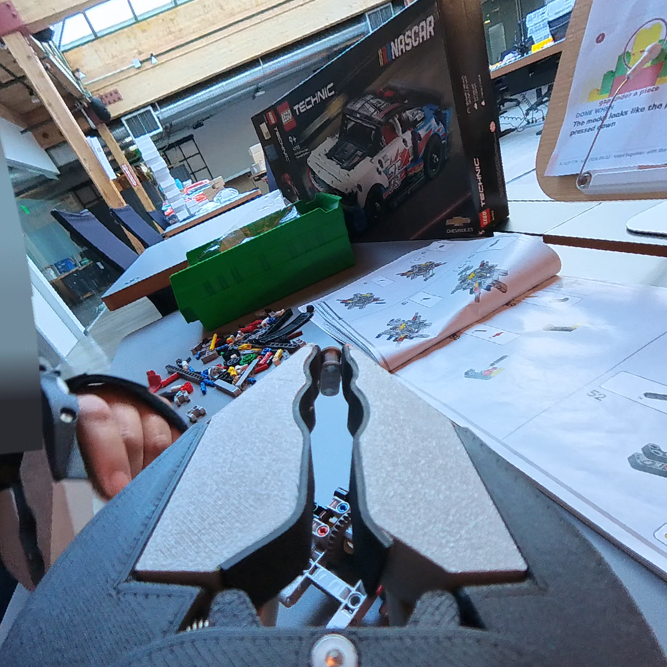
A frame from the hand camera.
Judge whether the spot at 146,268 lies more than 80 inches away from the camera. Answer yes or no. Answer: no
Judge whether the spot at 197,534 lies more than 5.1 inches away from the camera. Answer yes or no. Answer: no
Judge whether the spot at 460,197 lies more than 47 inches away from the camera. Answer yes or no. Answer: no
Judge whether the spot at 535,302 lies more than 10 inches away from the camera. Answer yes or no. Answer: yes
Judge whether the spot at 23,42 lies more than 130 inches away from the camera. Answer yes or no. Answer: yes
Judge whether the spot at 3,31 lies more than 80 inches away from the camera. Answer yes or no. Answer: yes
